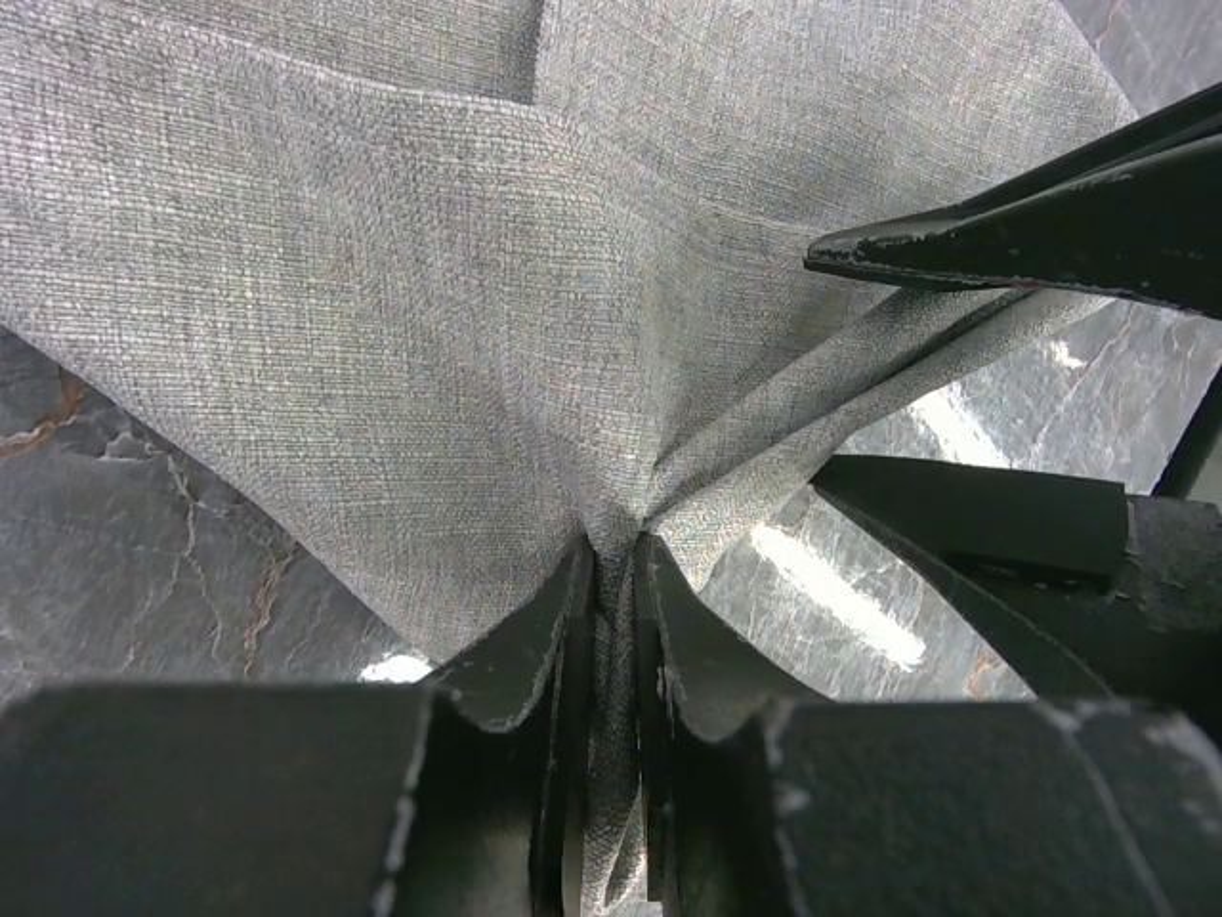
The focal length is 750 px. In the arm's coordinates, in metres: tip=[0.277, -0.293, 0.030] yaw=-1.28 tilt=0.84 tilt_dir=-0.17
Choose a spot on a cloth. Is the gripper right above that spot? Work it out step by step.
Cloth: at (443, 268)
Going straight down, the gripper lands at: (613, 555)
Gap right in the picture ≈ -0.031 m
Gap up in the picture ≈ 0.054 m
Picture right, in the arm's axes = (cos(yaw), sin(yaw)) = (cos(-1.28), sin(-1.28)) = (0.287, -0.958)
Picture up, in the arm's axes = (-sin(yaw), cos(yaw)) = (0.958, 0.287)
Move = gap right · picture right + gap up · picture up = -0.031 · (0.287, -0.958) + 0.054 · (0.958, 0.287) = (0.043, 0.045) m
Target = tip + move = (0.277, -0.293) + (0.043, 0.045) = (0.320, -0.248) m
Length of the move = √(0.043² + 0.045²) = 0.062 m
Lined up (within 0.02 m)? 0.062 ≥ 0.02, so no
